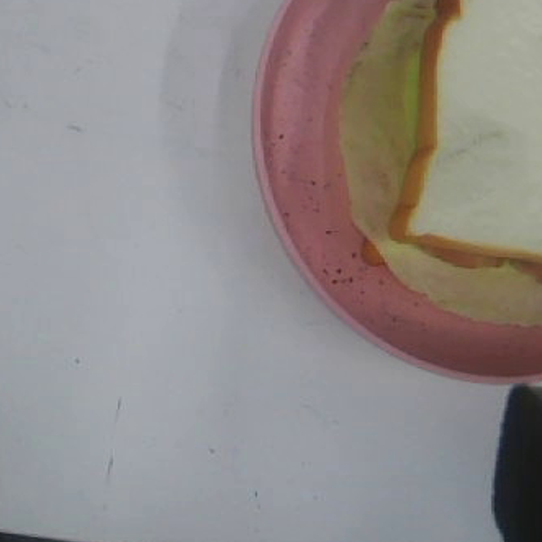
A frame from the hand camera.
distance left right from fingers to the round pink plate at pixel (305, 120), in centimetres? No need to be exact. 3 cm right
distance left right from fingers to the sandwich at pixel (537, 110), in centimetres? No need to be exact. 12 cm right
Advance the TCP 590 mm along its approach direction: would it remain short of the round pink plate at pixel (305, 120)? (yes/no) No
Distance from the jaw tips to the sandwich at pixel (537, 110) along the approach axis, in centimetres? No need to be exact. Approximately 22 cm
